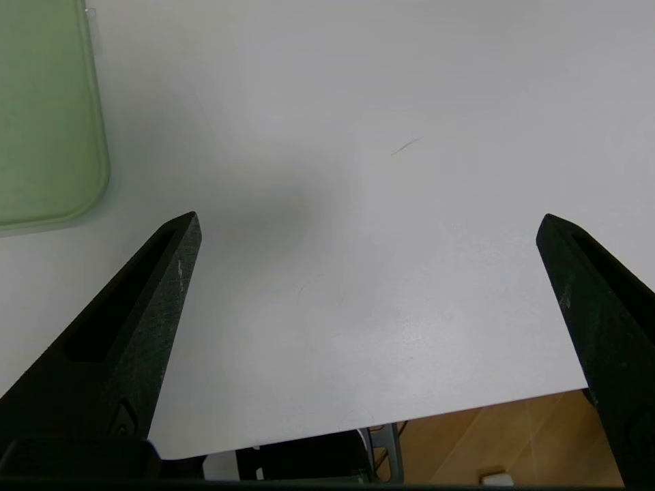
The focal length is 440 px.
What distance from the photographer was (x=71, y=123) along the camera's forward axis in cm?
29.3

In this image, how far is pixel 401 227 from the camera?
1.016ft

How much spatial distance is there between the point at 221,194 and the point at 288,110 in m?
0.073

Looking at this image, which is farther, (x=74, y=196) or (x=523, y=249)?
(x=523, y=249)

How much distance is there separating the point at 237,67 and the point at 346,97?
0.077 meters

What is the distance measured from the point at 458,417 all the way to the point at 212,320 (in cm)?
96.6

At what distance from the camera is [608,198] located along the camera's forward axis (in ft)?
1.052

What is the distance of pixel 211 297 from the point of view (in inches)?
11.82

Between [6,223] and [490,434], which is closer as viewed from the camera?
[6,223]

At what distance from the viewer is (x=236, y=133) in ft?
0.991

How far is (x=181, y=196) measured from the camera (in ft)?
0.981

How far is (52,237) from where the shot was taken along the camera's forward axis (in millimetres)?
293

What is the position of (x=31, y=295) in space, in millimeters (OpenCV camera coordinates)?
(-196, 33, 292)

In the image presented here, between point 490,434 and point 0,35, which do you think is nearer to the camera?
point 0,35

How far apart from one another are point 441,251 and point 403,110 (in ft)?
0.337

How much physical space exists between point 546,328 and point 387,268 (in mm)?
125

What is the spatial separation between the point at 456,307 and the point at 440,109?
14.0 centimetres

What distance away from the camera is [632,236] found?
321mm

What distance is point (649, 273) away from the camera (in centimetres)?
32.2

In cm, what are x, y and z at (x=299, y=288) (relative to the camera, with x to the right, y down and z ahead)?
(-1.9, 2.9, 30.4)

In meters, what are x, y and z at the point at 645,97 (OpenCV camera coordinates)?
(0.235, -0.110, 0.324)
